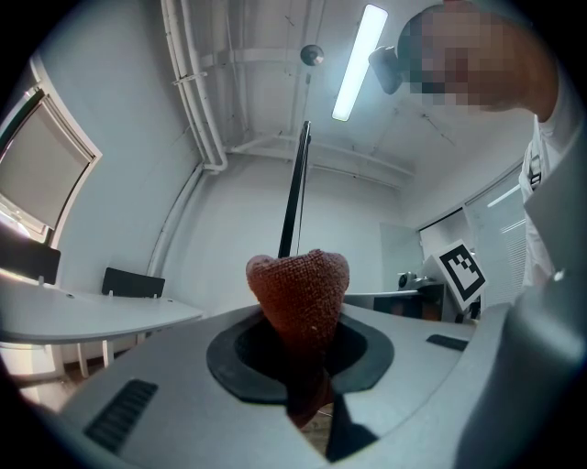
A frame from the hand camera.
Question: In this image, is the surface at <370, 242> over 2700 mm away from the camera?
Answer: nope

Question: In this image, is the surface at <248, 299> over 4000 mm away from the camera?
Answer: nope

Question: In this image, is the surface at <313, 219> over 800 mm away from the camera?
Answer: yep

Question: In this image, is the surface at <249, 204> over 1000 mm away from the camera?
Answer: yep

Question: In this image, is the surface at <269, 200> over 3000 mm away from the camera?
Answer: nope

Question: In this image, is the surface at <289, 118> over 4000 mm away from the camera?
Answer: nope

